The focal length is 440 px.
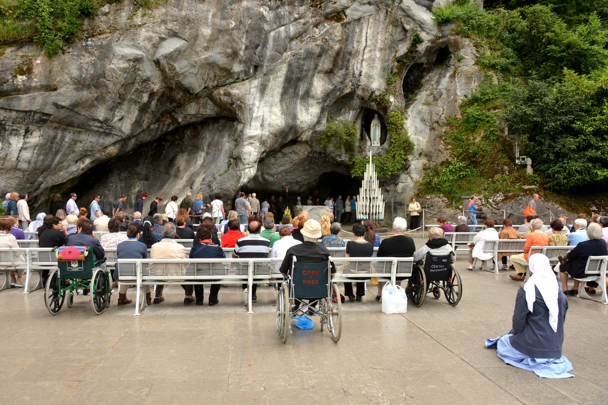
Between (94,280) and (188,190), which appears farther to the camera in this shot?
(188,190)

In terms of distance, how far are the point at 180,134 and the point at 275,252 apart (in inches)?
529

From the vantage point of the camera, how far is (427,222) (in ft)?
57.0

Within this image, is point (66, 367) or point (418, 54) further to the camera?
point (418, 54)

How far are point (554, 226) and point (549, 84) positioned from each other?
12933 mm

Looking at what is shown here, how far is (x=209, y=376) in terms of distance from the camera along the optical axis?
3.80m

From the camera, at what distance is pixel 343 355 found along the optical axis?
4387mm

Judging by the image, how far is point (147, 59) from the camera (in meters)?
14.3

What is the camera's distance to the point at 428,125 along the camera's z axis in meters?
18.9

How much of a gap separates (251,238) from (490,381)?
357cm

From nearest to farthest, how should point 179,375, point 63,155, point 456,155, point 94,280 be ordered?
point 179,375
point 94,280
point 63,155
point 456,155

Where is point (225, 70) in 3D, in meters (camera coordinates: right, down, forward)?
(-2.82, -4.76, 15.80)

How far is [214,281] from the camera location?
6066 mm

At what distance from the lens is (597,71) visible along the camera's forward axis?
55.8 ft

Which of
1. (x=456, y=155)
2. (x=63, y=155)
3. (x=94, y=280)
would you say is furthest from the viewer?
(x=456, y=155)

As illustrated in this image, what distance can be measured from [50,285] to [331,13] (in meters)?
14.3

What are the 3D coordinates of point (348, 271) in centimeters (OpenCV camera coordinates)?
(63, 99, 630)

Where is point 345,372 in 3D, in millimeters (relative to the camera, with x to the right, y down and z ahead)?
(374, 1539, 3975)

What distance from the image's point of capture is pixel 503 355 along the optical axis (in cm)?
432

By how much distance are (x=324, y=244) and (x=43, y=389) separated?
4.15m

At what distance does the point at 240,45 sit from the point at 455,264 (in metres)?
10.4

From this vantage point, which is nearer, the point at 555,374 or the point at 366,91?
the point at 555,374

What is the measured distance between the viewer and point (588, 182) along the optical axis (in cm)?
1605
